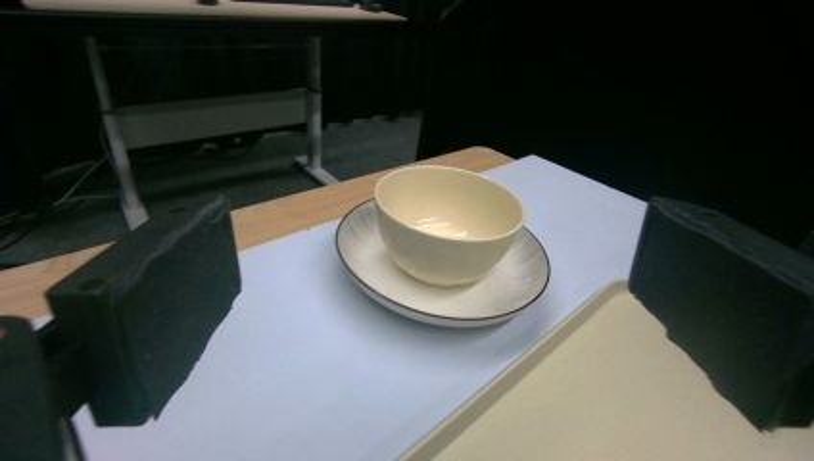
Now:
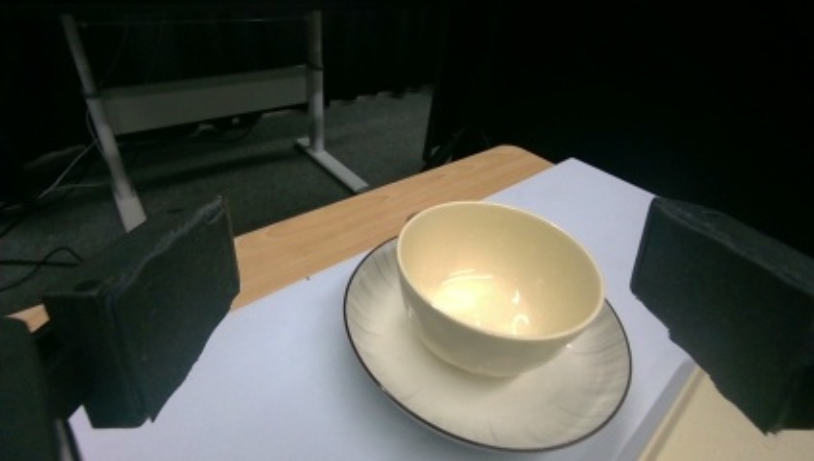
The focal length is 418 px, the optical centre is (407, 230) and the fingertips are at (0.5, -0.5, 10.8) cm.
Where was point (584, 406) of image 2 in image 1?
[518, 298]
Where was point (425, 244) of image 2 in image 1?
[398, 196]
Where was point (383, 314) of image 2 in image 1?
[365, 250]
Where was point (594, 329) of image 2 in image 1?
[519, 244]
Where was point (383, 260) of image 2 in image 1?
[366, 212]
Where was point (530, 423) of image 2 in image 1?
[478, 311]
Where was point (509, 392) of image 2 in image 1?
[464, 298]
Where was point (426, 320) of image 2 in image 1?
[398, 240]
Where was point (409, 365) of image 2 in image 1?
[387, 281]
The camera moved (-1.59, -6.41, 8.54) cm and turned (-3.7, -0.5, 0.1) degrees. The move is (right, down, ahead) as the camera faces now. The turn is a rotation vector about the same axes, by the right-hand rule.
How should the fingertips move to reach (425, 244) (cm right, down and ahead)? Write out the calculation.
In image 1: (398, 196)
Lens distortion: small
Corrected for the turn = (398, 196) rotated by (3.7, 0.5, -0.1) degrees = (402, 169)
Shift in y = 169 - 244 = -75 px
Pixels from centre = 169 - 230 = -61 px
Depth = (focal length * move down - pixels from centre * move ahead) / shift = (418 * (-6.41) - (-61) * 8.54) / (-75) = (-2679.38 - (-520.94)) / (-75) = -2158.44 / (-75) = 28.8 cm
Right of the camera = (x - centre x) * depth / focal length = (425 - 407) * 28.8 / 418 = 1.2 cm
Down from the camera = (y - centre y) * depth / focal length = (244 - 230) * 28.8 / 418 = 1.0 cm
From the fingertips = (right, down, depth) - fingertips = (1.2, 1.0, 28.8) - (0.5, -0.5, 10.8) = (0.7, 1.5, 18.0) cm
If I closed now, would that point be between the fingertips? no
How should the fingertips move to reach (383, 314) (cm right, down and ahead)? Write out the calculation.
In image 1: (365, 250)
Lens distortion: small
Corrected for the turn = (365, 250) rotated by (3.7, 0.5, -0.1) degrees = (369, 223)
Shift in y = 223 - 314 = -91 px
Pixels from centre = 223 - 230 = -7 px
Depth = (focal length * move down - pixels from centre * move ahead) / shift = (418 * (-6.41) - (-7) * 8.54) / (-91) = (-2679.38 - (-59.78)) / (-91) = -2619.6 / (-91) = 28.8 cm
Right of the camera = (x - centre x) * depth / focal length = (383 - 407) * 28.8 / 418 = -1.7 cm
Down from the camera = (y - centre y) * depth / focal length = (314 - 230) * 28.8 / 418 = 5.8 cm
From the fingertips = (right, down, depth) - fingertips = (-1.7, 5.8, 28.8) - (0.5, -0.5, 10.8) = (-2.2, 6.3, 18.0) cm
If I closed now, would that point be between the fingertips? no
